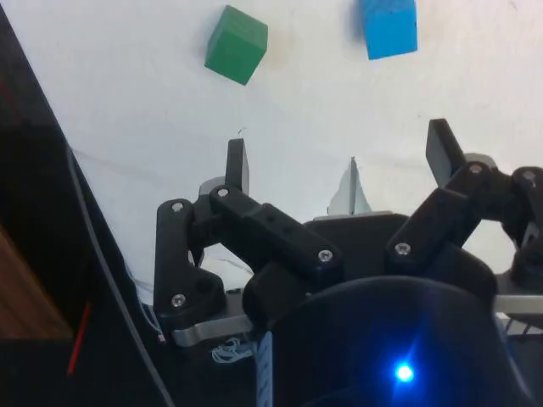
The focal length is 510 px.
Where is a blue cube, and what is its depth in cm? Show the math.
Location: (389, 27)
Edges: (362, 30), (416, 26)
Span in the image = sqrt((416 - 362)^2 + (30 - 26)^2) = 54 px
Actual span: about 5.2 cm
Distance = focal length * actual span / span in the image = 510 * 5.2 / 54 = 49.1 cm
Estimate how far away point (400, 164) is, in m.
0.706
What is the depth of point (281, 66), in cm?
59.9
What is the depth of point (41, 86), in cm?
62.7
